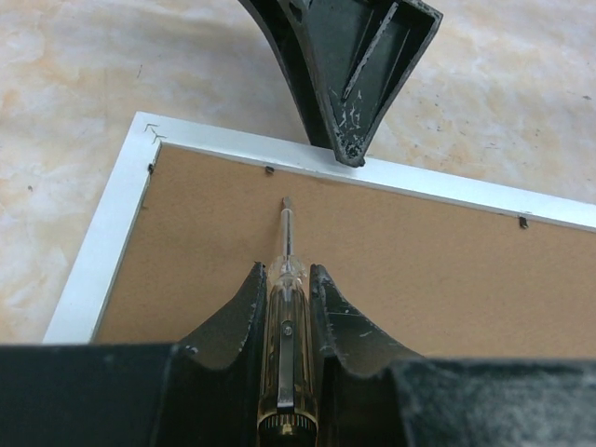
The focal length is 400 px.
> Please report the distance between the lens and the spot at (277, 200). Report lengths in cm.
21.1
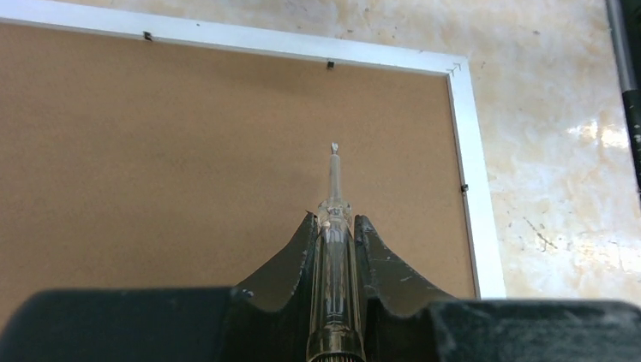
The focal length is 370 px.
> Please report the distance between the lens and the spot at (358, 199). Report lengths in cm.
22.8
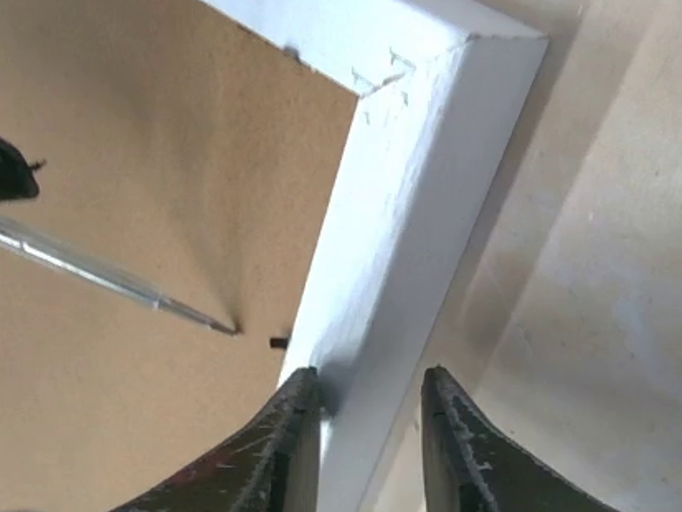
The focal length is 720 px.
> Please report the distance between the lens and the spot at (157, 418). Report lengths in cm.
22.9
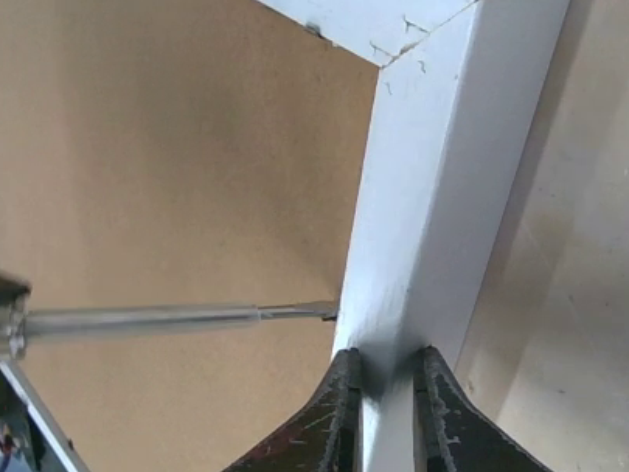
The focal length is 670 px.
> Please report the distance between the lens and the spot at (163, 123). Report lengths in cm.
23.6
